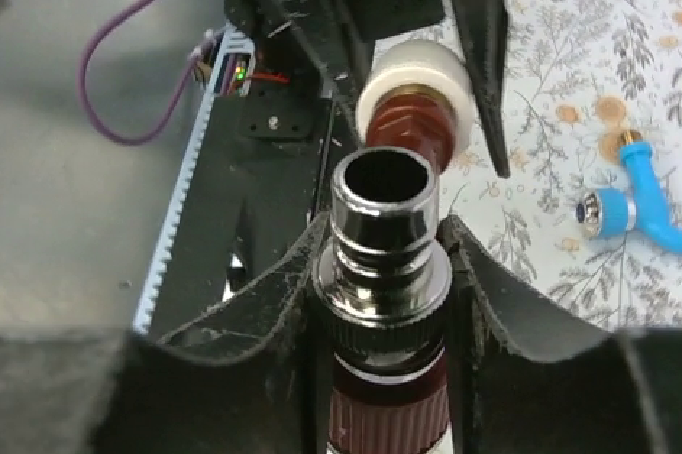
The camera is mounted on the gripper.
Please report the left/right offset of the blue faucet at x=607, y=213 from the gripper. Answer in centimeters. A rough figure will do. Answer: 16 to the right
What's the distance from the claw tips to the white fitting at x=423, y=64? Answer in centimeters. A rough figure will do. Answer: 6
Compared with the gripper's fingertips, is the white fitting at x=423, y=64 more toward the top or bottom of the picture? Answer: top
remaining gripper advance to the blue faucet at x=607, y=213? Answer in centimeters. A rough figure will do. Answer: 15
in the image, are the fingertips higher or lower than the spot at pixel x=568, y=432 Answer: higher
